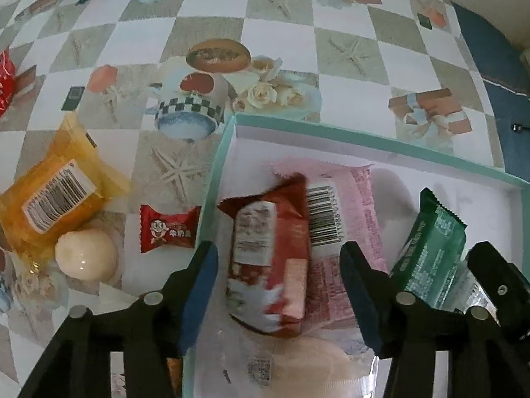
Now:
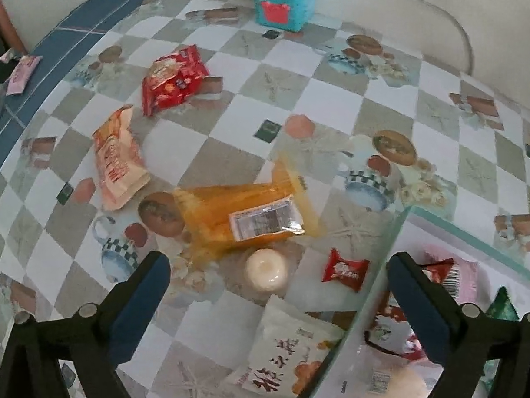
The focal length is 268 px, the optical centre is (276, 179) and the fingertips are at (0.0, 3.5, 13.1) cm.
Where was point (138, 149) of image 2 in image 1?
out of view
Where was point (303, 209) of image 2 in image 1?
[97, 170]
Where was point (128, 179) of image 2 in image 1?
out of view
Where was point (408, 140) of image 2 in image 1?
[237, 42]
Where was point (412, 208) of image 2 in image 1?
[235, 118]
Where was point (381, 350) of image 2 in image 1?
[246, 328]
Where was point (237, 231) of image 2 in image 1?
[34, 222]
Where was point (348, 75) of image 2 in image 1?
[159, 2]
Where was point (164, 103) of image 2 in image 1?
out of view
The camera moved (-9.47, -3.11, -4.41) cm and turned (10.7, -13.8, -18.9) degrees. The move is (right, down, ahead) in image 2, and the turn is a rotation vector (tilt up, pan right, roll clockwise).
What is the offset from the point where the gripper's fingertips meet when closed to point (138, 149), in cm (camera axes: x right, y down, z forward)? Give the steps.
In image 1: out of view, so can't triangulate
Depth by eye: about 24.7 cm
Right of the camera: about -14.2 cm
Down from the camera: about -3.0 cm
From the fingertips = (right, down, depth) - fingertips = (-14.2, -3.0, 24.7) - (0.0, 3.5, 13.1) = (-14.2, -6.5, 11.6) cm
Between the fingers? no
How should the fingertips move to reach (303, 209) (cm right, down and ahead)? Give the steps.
In image 1: (97, 170)
Lens distortion: too large to triangulate
Depth by eye: about 20.8 cm
Right of the camera = (x - centre x) * depth / focal length = (303 - 276) * 20.8 / 268 = 2.1 cm
Down from the camera = (y - centre y) * depth / focal length = (209 - 179) * 20.8 / 268 = 2.3 cm
From the fingertips = (right, down, depth) - fingertips = (2.1, 2.3, 20.8) - (0.0, 3.5, 13.1) = (2.1, -1.2, 7.7) cm
Between the fingers? no
